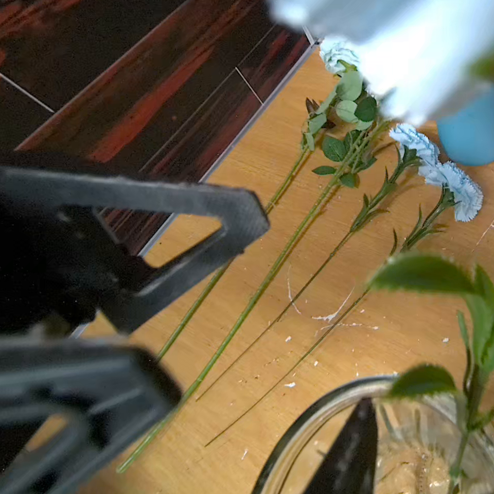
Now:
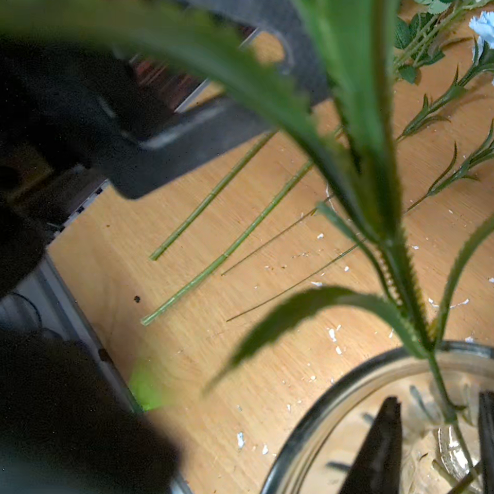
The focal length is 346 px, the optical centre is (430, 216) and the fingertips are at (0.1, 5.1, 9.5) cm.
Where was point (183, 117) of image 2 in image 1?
[163, 271]
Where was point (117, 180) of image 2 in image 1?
[116, 322]
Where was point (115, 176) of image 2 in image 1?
[114, 320]
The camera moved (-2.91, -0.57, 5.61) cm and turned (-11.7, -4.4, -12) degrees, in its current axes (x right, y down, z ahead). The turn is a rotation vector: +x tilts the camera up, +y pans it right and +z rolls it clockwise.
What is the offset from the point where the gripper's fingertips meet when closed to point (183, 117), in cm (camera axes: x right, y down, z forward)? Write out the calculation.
Match in image 1: (163, 271)
Lens distortion: small, but non-square pixels can throw off triangulation
Depth ≈ 8.1 cm
Right of the camera = (x − centre x) × depth ÷ focal length = (183 − 430) × 8.1 ÷ 346 = -5.8 cm
Down from the camera = (y − centre y) × depth ÷ focal length = (117 − 216) × 8.1 ÷ 346 = -2.3 cm
Offset = (right, down, depth) − fingertips = (-5.8, -2.3, 8.1) − (0.1, 5.1, 9.5) = (-5.9, -7.4, -1.4) cm
Would the fingertips close on that exact spot? no
